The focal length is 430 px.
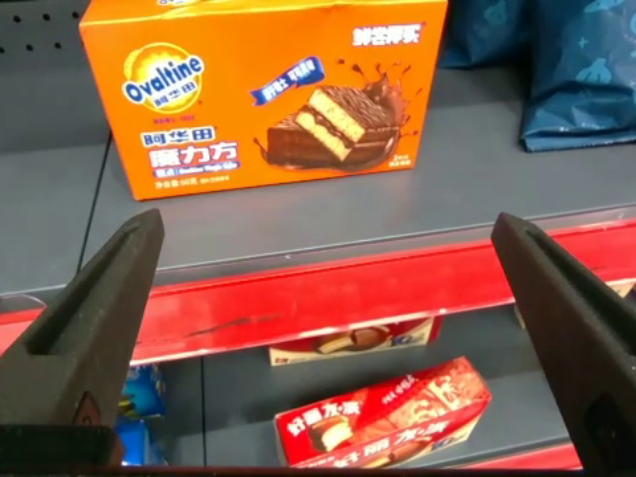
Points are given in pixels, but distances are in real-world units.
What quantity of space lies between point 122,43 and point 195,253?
0.106 meters

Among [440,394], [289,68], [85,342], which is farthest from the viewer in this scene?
[440,394]

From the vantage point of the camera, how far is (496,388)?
620 millimetres

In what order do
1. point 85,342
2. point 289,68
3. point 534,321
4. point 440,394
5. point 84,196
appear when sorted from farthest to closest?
point 440,394
point 84,196
point 289,68
point 534,321
point 85,342

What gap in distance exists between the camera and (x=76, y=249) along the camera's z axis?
0.749ft

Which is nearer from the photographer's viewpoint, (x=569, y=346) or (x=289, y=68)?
(x=569, y=346)

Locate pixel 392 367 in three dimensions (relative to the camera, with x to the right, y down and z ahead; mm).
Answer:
(109, 189, 636)

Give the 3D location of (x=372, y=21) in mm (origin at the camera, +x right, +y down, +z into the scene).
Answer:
(27, -108, 216)

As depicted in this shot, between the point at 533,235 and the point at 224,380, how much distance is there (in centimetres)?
57.4

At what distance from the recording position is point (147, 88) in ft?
0.693

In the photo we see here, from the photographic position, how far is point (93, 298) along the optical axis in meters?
0.086

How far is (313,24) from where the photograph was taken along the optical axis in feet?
0.690

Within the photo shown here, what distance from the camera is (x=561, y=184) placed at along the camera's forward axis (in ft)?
0.889

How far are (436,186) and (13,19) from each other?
40.6cm

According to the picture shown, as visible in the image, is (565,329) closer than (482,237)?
Yes

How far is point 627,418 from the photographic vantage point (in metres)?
0.073

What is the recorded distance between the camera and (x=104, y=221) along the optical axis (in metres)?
0.243

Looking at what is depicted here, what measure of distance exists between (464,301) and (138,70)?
0.217 m

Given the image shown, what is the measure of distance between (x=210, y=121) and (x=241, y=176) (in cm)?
4.0

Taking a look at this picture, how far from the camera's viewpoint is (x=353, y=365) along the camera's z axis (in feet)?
2.090

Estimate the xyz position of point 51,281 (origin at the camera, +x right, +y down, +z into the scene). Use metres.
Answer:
(-0.135, 0.022, 0.212)

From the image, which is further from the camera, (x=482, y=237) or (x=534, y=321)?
(x=482, y=237)

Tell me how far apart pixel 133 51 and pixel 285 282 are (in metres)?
0.135
